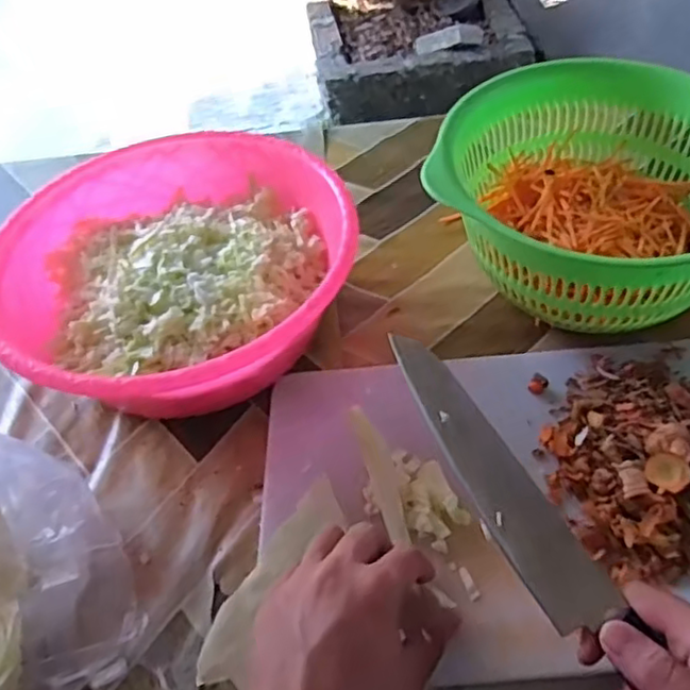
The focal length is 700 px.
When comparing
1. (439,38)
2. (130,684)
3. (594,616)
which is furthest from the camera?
(439,38)

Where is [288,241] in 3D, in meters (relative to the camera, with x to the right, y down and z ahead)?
(-0.041, -0.077, 0.514)

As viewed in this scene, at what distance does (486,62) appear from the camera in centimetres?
206.1

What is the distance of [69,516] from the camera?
1.395 ft

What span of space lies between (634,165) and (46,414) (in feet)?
1.56

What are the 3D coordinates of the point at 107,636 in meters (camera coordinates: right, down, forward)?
(-0.124, 0.152, 0.399)

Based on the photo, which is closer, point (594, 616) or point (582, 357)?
point (594, 616)

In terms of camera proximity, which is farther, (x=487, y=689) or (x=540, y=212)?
(x=540, y=212)

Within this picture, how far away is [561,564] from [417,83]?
1977mm

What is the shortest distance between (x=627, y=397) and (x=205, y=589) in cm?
27.8

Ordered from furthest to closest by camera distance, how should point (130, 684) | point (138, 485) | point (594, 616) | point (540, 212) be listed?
point (540, 212) > point (138, 485) > point (130, 684) > point (594, 616)

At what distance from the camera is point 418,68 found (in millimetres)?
2065

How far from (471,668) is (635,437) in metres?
0.16

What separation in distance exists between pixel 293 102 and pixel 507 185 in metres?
2.13

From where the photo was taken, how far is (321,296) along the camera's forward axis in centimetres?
43.3

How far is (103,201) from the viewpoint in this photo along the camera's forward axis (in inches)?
21.67

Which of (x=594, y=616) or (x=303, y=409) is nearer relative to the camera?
(x=594, y=616)

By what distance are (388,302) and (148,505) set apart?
216mm

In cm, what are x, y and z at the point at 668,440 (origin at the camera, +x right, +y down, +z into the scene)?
(19.1, 5.7, 40.5)

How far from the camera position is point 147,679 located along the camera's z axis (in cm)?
38.8

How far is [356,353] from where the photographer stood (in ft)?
1.67

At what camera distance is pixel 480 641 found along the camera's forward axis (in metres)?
0.37

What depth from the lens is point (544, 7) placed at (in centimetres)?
254.3
